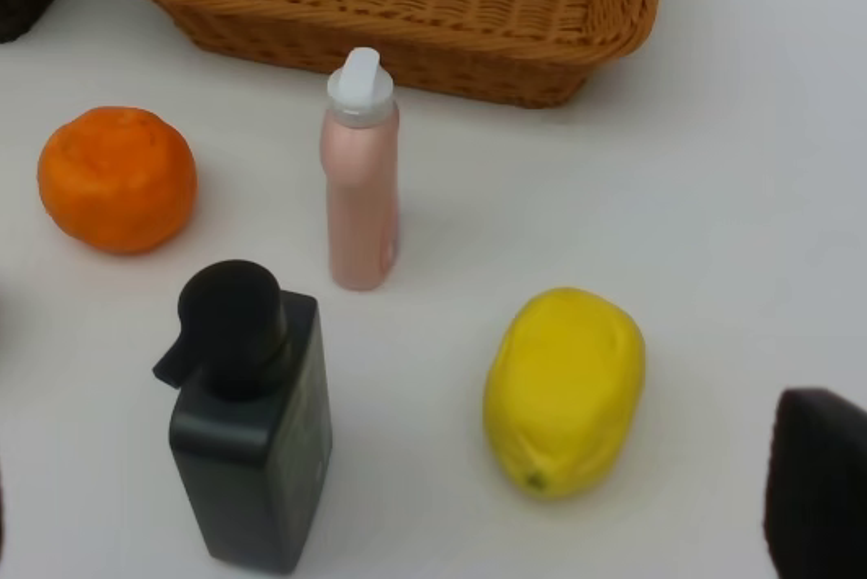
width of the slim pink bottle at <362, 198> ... 33 mm
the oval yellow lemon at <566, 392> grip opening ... 55 mm
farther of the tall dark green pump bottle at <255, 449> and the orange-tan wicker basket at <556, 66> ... the orange-tan wicker basket
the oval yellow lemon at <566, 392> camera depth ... 370 mm
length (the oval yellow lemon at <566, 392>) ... 82 mm
